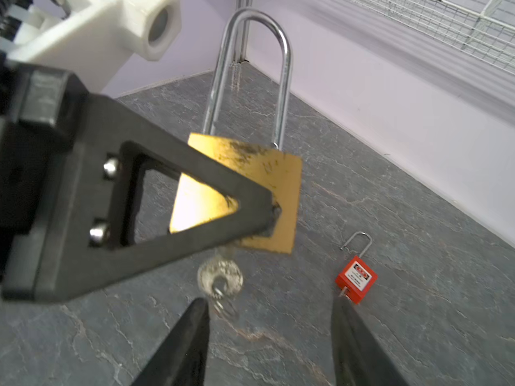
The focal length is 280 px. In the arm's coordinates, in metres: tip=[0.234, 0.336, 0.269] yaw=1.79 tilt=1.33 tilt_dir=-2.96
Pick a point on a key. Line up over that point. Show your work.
Key: at (220, 277)
Where the gripper would land: below the picture
Gap right in the picture ~ -0.017 m
Gap up in the picture ~ 0.020 m
Picture right, in the arm's axes = (cos(yaw), sin(yaw)) = (cos(1.79), sin(1.79)) = (-0.217, 0.976)
Picture up, in the arm's axes = (-sin(yaw), cos(yaw)) = (-0.976, -0.217)
Move = gap right * picture right + gap up * picture up = -0.017 * (-0.217, 0.976) + 0.020 * (-0.976, -0.217) = (-0.016, -0.021) m
Goal = tip + move = (0.234, 0.336) + (-0.016, -0.021) = (0.218, 0.315) m
Length of the move = sqrt((-0.016)**2 + (-0.021)**2) = 0.026 m
Lined up to begin with (within 0.02 m)? 0.026 >= 0.02, so no
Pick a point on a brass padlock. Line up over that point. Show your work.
Brass padlock: at (267, 178)
Where the gripper would land: below the picture
Gap right in the picture ~ -0.001 m
Gap up in the picture ~ 0.051 m
Picture right, in the arm's axes = (cos(yaw), sin(yaw)) = (cos(1.79), sin(1.79)) = (-0.217, 0.976)
Picture up, in the arm's axes = (-sin(yaw), cos(yaw)) = (-0.976, -0.217)
Move = gap right * picture right + gap up * picture up = -0.001 * (-0.217, 0.976) + 0.051 * (-0.976, -0.217) = (-0.050, -0.012) m
Goal = tip + move = (0.234, 0.336) + (-0.050, -0.012) = (0.184, 0.324) m
Length of the move = sqrt((-0.050)**2 + (-0.012)**2) = 0.051 m
Lined up to begin with (within 0.02 m)? 0.051 >= 0.02, so no
